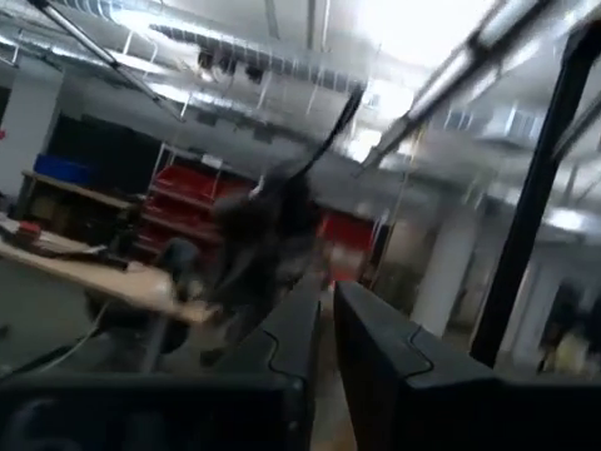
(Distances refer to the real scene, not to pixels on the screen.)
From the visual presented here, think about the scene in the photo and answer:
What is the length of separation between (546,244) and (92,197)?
218.43 inches

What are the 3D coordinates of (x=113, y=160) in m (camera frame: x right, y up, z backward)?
(-2.227, 0.766, -4.781)

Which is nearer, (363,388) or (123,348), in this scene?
(363,388)

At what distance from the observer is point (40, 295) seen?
12.554 ft

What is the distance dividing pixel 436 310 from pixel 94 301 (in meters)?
3.582

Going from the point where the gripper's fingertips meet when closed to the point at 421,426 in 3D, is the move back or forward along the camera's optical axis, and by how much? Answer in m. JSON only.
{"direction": "back", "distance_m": 0.053}

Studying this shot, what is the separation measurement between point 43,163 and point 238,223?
16.639ft

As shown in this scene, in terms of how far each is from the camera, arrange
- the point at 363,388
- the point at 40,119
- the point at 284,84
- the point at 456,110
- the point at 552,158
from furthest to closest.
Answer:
1. the point at 40,119
2. the point at 284,84
3. the point at 456,110
4. the point at 552,158
5. the point at 363,388

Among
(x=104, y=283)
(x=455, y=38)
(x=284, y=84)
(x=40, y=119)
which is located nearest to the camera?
(x=104, y=283)

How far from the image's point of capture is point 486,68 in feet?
9.126

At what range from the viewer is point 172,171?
4.778 meters

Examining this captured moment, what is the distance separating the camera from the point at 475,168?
431.8 cm

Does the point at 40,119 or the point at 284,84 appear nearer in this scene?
the point at 284,84

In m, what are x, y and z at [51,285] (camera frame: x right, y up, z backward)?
(-2.610, -0.625, -4.187)

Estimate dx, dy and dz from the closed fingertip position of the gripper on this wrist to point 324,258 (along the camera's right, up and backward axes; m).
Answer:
(0.016, -0.014, -0.305)

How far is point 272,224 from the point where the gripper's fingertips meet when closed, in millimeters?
328

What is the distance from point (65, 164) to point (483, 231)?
4.964 m

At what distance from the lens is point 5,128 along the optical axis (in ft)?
14.791

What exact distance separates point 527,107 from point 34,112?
5.099 meters

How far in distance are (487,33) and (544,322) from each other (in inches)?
155.71

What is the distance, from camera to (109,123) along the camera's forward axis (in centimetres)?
481.7

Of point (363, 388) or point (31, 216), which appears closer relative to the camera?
point (363, 388)

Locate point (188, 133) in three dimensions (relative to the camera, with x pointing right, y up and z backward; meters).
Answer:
(-1.358, 1.113, -4.896)

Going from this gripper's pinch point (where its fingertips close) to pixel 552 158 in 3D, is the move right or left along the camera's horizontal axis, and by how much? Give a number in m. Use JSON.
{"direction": "right", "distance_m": 0.528}

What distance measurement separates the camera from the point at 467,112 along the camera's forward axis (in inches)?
141.15

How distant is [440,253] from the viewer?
4.774 meters

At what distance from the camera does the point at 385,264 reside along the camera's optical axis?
4.733 m
